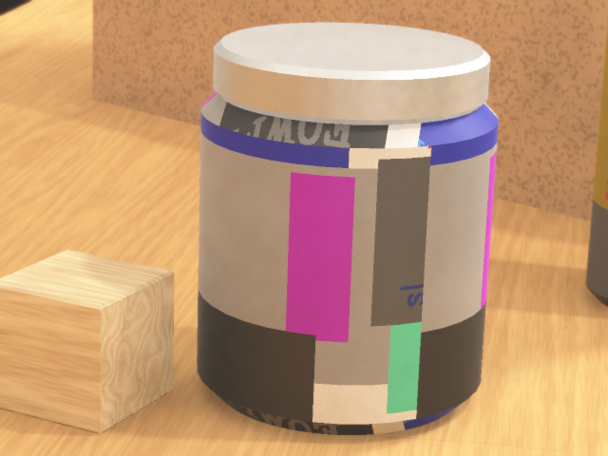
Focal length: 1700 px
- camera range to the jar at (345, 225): 461 millimeters.
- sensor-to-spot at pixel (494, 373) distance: 536 millimeters.
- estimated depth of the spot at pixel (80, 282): 487 millimeters.
